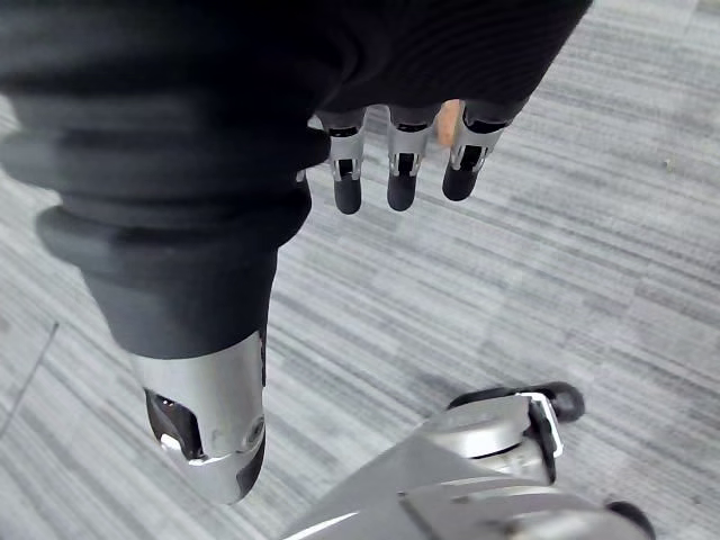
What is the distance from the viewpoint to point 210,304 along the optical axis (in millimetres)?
59

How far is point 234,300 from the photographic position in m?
0.062

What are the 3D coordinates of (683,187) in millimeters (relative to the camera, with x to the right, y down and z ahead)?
(521, -150, 527)

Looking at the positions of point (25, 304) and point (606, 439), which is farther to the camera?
point (25, 304)

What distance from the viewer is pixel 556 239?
55.6 centimetres

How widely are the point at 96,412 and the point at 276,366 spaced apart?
0.458 meters

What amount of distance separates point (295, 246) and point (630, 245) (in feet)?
1.876

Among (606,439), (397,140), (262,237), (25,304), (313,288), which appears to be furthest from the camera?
(25,304)

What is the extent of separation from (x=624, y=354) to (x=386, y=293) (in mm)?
371

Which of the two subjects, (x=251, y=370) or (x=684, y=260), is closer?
(x=251, y=370)

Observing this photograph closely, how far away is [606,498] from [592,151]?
0.538 metres

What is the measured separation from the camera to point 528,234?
56.9cm

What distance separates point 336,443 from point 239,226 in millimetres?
605

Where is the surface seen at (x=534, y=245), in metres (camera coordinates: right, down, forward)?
(0.303, -0.061, 0.563)

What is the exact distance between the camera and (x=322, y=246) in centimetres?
66.9

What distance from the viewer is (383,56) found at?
6.6 cm

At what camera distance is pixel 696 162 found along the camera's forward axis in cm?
53.0

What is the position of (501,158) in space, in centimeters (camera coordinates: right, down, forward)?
(26.6, -22.2, 60.6)

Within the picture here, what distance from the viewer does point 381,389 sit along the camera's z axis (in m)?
0.584

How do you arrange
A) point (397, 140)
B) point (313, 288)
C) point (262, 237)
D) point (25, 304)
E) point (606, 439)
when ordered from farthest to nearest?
point (25, 304), point (313, 288), point (606, 439), point (397, 140), point (262, 237)

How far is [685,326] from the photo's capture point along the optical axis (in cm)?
49.0

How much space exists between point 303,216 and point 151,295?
0.098 ft

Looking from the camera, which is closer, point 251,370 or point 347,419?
point 251,370
